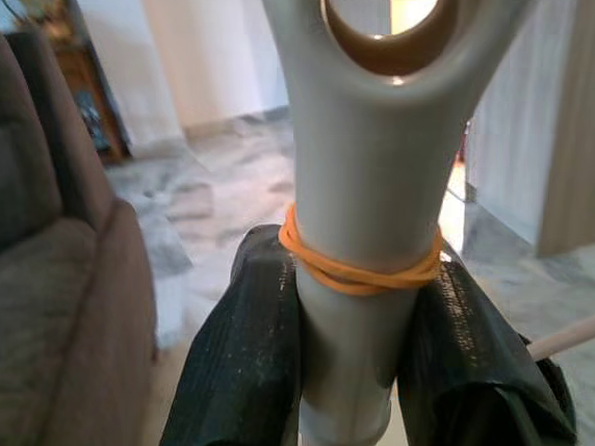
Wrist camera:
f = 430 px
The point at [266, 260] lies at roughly 7.0 cm from the camera.
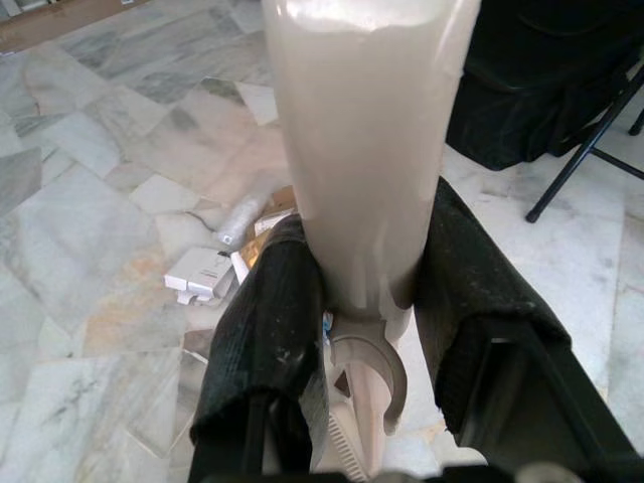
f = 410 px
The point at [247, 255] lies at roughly 88.9 cm from the camera.
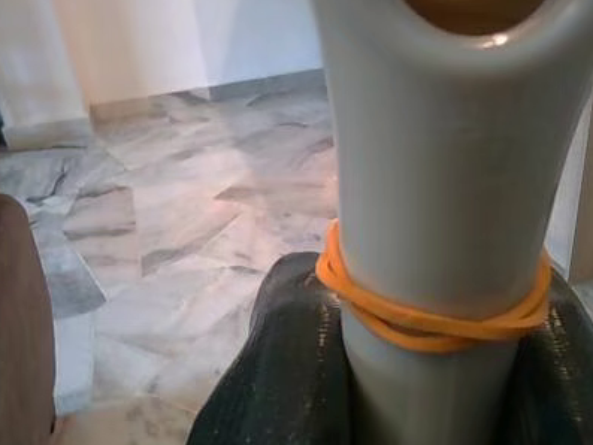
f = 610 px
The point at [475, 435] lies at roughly 7.0 cm from the camera.
